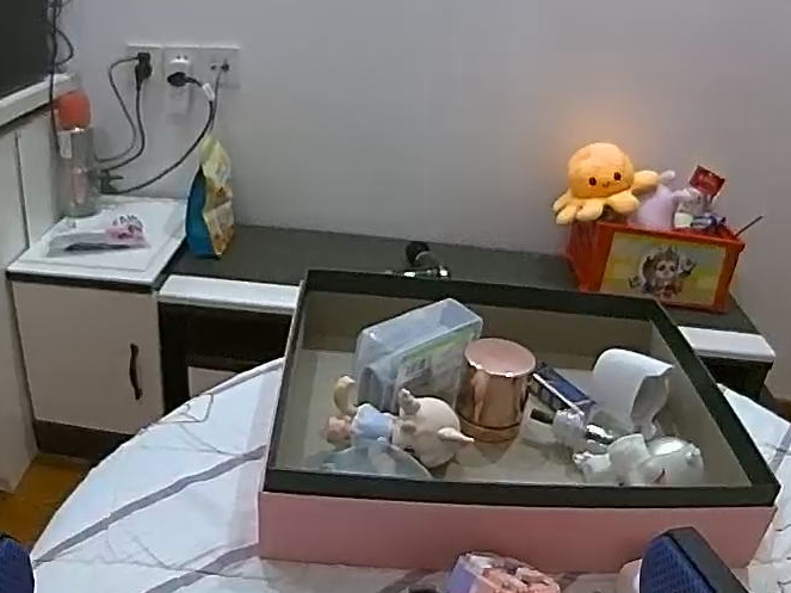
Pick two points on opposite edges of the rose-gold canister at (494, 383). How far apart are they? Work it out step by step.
True size ≈ 6.7 cm
Opposite edges: (483, 443), (503, 339)
Size in the image = sqrt((503 - 483)^2 + (443 - 339)^2) = 106 px
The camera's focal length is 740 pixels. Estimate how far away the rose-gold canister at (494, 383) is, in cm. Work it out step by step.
Distance = focal length * true size / size in the image = 740 * 6.7 / 106 = 46.8 cm
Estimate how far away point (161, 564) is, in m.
0.353
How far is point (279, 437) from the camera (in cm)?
39.2
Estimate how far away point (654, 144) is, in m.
1.446
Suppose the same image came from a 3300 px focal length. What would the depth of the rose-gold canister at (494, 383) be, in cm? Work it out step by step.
Distance = focal length * true size / size in the image = 3300 * 6.7 / 106 = 208.6 cm
